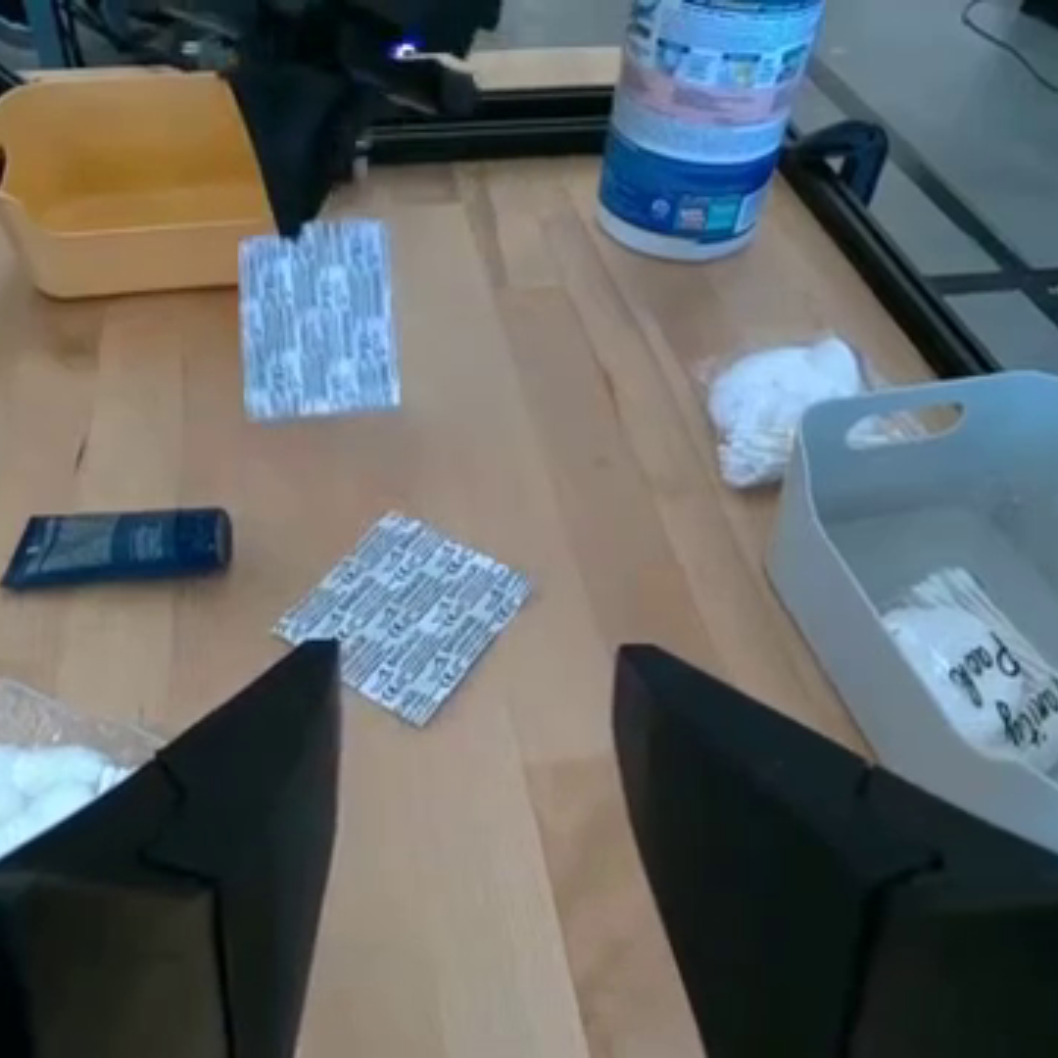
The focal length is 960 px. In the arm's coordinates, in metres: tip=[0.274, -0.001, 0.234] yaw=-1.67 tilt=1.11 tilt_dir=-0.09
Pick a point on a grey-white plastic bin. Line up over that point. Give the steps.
Grey-white plastic bin: pixel (1033, 498)
Going straight down, the gripper lands: below the picture
Error right in the picture: about 0.282 m
Error up in the picture: about 0.253 m
Picture right, in the arm's axes = (cos(yaw), sin(yaw)) = (cos(-1.67), sin(-1.67)) = (-0.099, -0.995)
Picture up, in the arm's axes = (-sin(yaw), cos(yaw)) = (0.995, -0.099)
Move = error right * picture right + error up * picture up = 0.282 * (-0.099, -0.995) + 0.253 * (0.995, -0.099) = (0.224, -0.306) m
Target = tip + move = (0.274, -0.001) + (0.224, -0.306) = (0.498, -0.307) m
Distance to move = sqrt(0.224^2 + (-0.306)^2) = 0.379 m
Lined up to begin with (within 0.02 m)? 0.379 >= 0.02, so no
